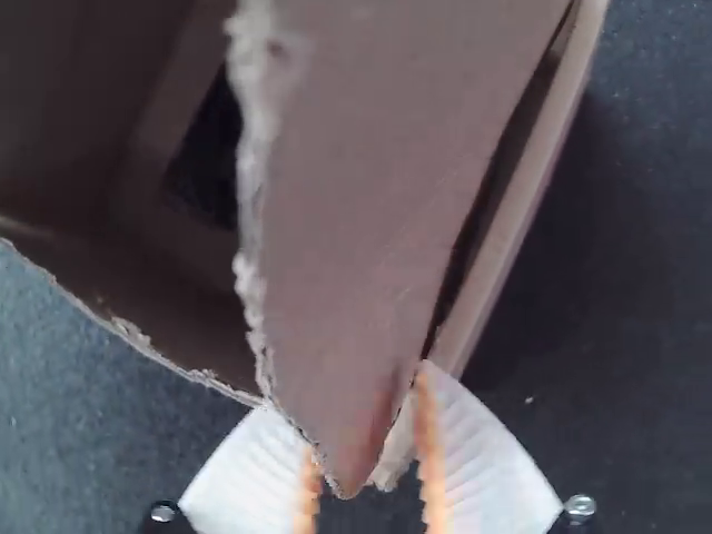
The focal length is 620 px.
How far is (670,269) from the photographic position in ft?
0.625

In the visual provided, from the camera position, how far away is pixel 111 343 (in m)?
0.244

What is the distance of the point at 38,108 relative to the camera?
7.26 inches

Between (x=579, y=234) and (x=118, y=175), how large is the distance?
0.612ft

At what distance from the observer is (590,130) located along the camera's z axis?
19.9 centimetres

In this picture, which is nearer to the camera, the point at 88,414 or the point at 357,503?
the point at 357,503

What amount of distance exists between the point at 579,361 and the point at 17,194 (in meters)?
0.213

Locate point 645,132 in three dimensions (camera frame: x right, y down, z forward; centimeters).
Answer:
(10.1, -5.3, 19.4)

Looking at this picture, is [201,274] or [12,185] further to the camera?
[201,274]

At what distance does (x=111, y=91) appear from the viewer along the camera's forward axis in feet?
0.708

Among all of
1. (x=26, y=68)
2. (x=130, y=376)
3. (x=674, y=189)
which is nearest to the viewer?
(x=26, y=68)

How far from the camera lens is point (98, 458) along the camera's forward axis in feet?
0.804

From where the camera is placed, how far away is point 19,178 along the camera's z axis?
19.1cm

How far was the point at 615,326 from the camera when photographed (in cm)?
19.5

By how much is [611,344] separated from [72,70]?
0.715 feet

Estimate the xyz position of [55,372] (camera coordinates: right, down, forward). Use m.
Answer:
(-0.146, 0.043, 0.253)

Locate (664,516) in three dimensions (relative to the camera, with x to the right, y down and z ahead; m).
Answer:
(0.112, 0.088, 0.186)

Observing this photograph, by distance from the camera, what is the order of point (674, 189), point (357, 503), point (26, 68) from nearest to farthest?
point (26, 68)
point (674, 189)
point (357, 503)

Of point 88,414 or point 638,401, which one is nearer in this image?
point 638,401

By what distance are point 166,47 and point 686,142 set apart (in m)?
0.213

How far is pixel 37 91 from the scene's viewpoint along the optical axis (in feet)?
0.590

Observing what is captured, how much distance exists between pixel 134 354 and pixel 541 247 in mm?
167

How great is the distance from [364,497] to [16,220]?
168 millimetres
